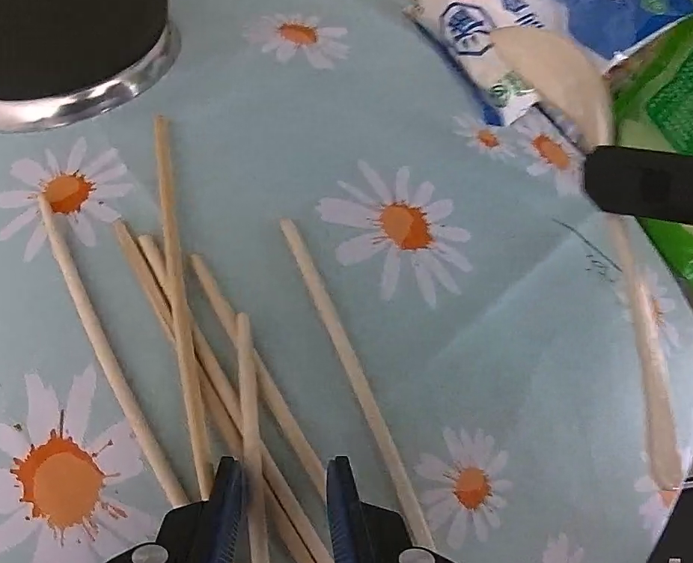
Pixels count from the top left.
What's the distance from my viewpoint to the point at column 274, row 117, in cm? Answer in a sentence.
From the viewpoint of this photo, the point at column 274, row 117 is 19.6 centimeters away.

I want to know how far the point at column 605, row 550 is from the camera. In cm, please. Answer in a sentence.
Along the camera's viewing axis, the point at column 605, row 550 is 15.3 centimeters out.

For my depth test, please say which of the point at column 225, row 168 and the point at column 482, row 477 is the farther object. Answer in a sentence.
Depth comparison of the point at column 225, row 168 and the point at column 482, row 477: the farther is the point at column 225, row 168.

What's the as-the-crow-flies distance from the point at column 605, row 550 to the point at column 459, row 123, in cm? Answer in a sentence.
In the real scene, the point at column 605, row 550 and the point at column 459, row 123 are separated by 21.9 centimeters, point to point.

